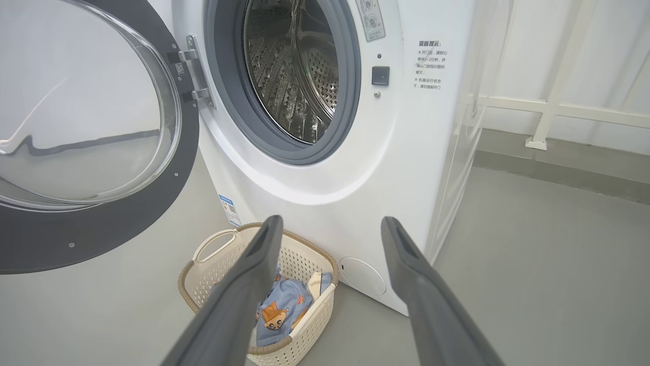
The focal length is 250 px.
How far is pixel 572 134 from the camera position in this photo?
951 mm

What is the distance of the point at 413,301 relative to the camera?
0.249ft

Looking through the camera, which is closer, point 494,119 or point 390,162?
point 390,162

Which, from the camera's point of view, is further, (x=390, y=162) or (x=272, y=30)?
(x=272, y=30)

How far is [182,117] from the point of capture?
50.2cm

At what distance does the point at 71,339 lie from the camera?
21.07 inches

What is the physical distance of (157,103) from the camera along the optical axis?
0.469 m

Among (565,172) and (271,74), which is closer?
(271,74)

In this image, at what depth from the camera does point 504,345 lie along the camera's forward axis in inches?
18.19

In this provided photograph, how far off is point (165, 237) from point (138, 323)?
30.3cm

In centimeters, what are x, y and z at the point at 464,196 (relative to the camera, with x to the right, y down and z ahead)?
(47.8, -2.0, 84.3)

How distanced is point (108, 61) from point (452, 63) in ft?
1.744

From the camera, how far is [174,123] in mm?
494

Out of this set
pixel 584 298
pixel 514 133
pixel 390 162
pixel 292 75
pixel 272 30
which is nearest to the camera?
pixel 390 162

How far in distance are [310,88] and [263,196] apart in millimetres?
398

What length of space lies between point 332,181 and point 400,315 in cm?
32.4

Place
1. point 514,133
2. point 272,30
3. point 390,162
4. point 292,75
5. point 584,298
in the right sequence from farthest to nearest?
point 514,133, point 292,75, point 272,30, point 584,298, point 390,162

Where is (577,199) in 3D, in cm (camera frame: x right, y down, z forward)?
(83.1, -1.2, 78.7)

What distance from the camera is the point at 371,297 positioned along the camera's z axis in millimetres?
541

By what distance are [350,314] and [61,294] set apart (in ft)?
2.525

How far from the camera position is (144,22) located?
416 mm

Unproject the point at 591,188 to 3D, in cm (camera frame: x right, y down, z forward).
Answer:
(90.4, -4.8, 80.4)

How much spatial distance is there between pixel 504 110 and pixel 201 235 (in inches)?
49.40
